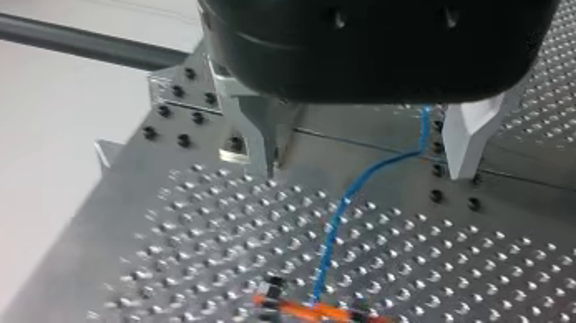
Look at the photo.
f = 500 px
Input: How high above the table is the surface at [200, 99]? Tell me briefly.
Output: Relative to the table, the height of the surface at [200, 99] is 0.000 m.
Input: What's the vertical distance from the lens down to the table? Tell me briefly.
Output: The camera is 0.295 m above the table.
